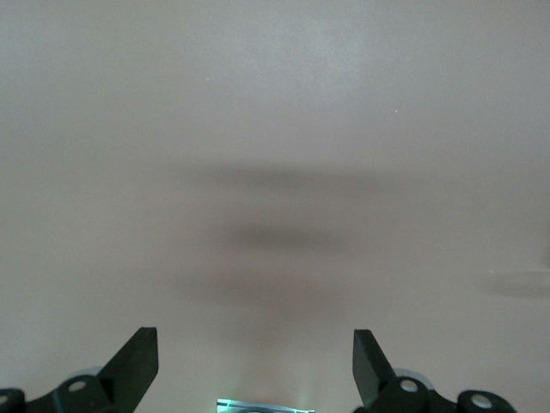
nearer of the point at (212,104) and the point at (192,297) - The point at (212,104)
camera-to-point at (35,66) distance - 48.2 cm
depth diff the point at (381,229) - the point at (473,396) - 43.0 cm
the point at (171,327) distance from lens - 61.7 cm
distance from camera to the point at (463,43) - 43.5 cm
